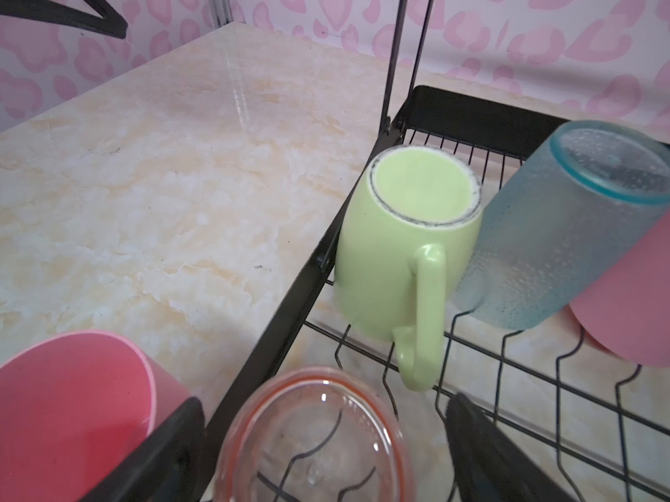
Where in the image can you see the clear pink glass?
(314, 438)

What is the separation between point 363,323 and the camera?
0.19 m

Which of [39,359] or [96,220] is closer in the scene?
[39,359]

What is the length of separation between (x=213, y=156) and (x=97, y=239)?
15.6 cm

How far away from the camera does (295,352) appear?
22.0 centimetres

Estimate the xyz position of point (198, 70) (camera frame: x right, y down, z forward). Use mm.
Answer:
(-242, -300, 488)

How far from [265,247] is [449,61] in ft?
1.62

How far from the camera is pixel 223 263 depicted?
0.26 meters

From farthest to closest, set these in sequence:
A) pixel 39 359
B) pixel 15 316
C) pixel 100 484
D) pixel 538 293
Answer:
pixel 15 316 > pixel 538 293 > pixel 39 359 > pixel 100 484

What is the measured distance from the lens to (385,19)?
0.53m

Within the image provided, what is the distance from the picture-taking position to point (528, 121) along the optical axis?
30.9cm

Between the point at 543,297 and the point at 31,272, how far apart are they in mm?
417

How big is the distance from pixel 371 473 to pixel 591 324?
7.28 inches

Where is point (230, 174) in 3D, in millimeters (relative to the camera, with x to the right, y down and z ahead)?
(-128, -87, 336)

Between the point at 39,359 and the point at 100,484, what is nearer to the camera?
the point at 100,484

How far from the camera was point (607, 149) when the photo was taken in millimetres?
149

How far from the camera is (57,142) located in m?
0.36

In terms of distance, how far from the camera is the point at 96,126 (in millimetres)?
380
